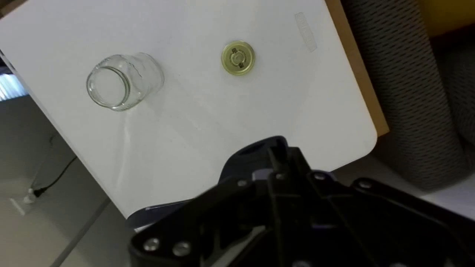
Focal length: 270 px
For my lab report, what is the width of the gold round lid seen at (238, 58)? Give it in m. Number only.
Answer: 0.066
